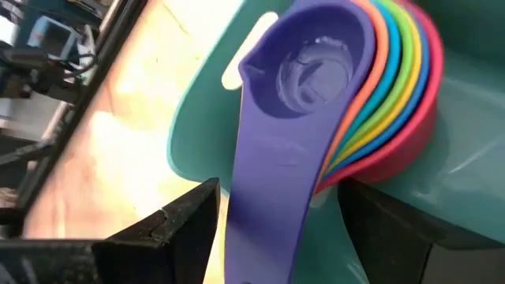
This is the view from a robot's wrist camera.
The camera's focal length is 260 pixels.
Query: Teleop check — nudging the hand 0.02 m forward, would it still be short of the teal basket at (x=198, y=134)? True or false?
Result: true
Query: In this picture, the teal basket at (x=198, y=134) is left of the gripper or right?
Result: left
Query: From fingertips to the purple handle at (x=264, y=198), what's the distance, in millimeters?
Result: ~17 mm
